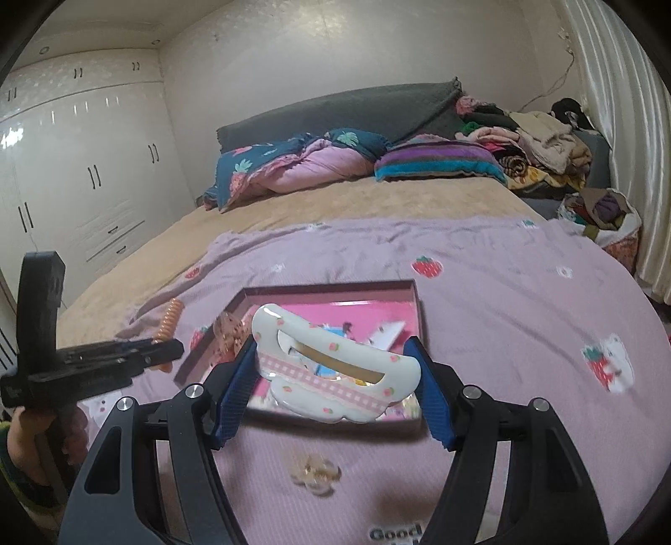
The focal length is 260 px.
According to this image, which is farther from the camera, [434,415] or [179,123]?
[179,123]

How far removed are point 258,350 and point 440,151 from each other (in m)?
1.20

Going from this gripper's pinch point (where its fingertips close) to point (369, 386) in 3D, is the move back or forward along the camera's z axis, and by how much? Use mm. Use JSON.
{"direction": "back", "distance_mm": 41}

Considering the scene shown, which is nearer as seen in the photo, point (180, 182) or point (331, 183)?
point (331, 183)

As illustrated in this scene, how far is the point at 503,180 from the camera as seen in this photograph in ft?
3.12

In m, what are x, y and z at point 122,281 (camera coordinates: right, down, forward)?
(-0.850, 0.024, 0.781)

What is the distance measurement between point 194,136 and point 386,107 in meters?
2.01

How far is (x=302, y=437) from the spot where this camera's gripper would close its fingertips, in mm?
166

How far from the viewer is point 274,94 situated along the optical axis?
1871 mm

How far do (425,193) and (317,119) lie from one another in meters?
1.43

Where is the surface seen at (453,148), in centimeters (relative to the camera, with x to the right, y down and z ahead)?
(55.6, -58.7, 98.8)

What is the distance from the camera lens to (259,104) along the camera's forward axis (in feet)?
6.37

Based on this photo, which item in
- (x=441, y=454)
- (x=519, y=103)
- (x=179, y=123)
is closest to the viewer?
(x=441, y=454)

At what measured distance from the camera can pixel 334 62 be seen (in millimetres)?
1623

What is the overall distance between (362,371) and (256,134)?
93.07 inches

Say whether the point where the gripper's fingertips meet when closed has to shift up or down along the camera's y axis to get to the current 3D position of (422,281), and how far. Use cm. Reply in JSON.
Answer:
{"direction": "up", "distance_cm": 2.8}

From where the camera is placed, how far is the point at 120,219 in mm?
1730

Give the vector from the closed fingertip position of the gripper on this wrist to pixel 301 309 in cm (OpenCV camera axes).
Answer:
(-5.3, 1.9, 29.1)

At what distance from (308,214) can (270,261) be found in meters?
0.35

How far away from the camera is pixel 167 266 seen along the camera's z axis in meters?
0.78

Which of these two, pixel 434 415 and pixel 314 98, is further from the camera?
pixel 314 98

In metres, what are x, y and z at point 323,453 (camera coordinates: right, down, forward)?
(-0.010, 0.174, 0.209)

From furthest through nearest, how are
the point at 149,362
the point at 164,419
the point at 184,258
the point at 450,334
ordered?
the point at 184,258
the point at 450,334
the point at 149,362
the point at 164,419

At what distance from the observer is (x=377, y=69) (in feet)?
5.20

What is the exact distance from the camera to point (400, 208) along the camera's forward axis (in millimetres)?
762

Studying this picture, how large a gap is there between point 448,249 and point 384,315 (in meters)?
0.22

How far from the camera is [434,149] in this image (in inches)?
40.00
